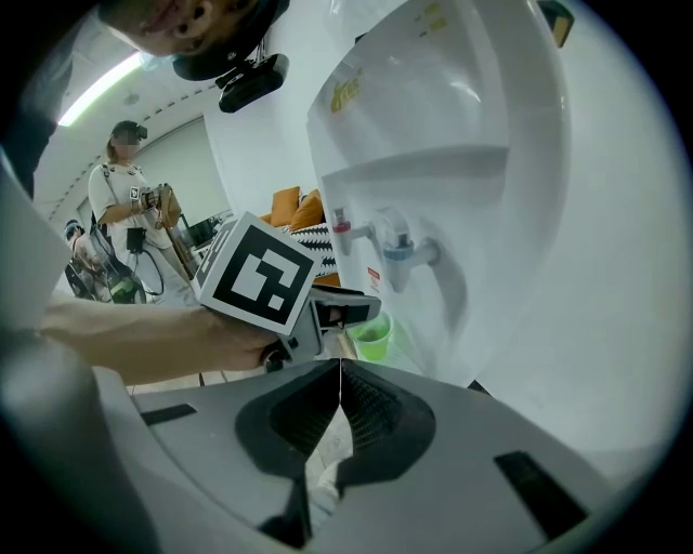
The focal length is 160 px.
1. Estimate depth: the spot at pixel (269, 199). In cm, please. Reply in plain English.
Along the camera's viewing axis, the spot at pixel (269, 199) is 228.6 centimeters out.
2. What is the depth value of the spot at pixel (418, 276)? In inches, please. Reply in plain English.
The distance between the lens and the spot at pixel (418, 276) is 6.8 inches.
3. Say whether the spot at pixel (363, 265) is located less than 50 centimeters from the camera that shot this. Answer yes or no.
yes
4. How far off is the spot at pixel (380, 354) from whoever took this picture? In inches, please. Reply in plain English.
The camera is separated from the spot at pixel (380, 354) by 10.0 inches.
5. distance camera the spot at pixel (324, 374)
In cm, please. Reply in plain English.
The depth of the spot at pixel (324, 374) is 8.5 centimeters.
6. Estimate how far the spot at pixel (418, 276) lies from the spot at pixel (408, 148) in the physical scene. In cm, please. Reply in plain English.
The straight-line distance between the spot at pixel (408, 148) and the spot at pixel (418, 276) is 12.8 centimeters.
